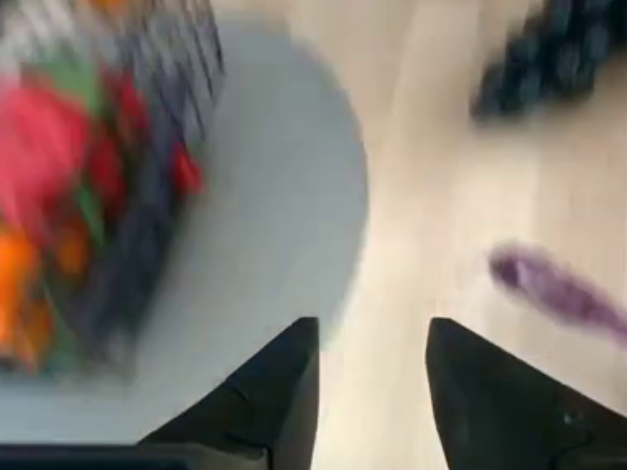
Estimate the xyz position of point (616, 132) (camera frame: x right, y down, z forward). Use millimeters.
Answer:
(185, -63, 324)

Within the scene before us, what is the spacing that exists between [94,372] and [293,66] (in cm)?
26.3

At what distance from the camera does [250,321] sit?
0.330 m

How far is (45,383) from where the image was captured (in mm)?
331

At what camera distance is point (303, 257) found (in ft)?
1.143

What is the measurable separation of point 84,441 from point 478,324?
0.779ft

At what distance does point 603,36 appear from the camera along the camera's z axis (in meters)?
0.313

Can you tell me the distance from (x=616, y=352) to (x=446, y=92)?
0.198 meters

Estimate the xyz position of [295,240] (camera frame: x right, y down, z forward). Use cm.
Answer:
(-1.2, 0.4, 35.6)

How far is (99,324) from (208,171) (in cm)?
14.3

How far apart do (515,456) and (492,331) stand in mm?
246

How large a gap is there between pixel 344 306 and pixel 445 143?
127 mm

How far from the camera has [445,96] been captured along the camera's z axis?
36.9 cm

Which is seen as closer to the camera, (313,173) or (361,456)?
(361,456)

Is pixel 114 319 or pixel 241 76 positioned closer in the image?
pixel 114 319

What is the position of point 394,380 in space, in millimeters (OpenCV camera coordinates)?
(45, 82, 294)

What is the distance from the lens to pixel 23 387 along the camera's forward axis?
33.3cm

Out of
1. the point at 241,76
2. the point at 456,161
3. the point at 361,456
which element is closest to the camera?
the point at 361,456

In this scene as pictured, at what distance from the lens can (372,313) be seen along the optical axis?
0.319 m

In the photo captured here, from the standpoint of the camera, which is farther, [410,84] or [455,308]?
[410,84]

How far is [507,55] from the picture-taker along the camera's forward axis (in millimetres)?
331

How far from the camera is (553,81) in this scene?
0.321 metres

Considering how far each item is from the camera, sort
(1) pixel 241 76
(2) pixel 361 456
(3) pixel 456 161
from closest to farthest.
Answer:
(2) pixel 361 456 < (3) pixel 456 161 < (1) pixel 241 76
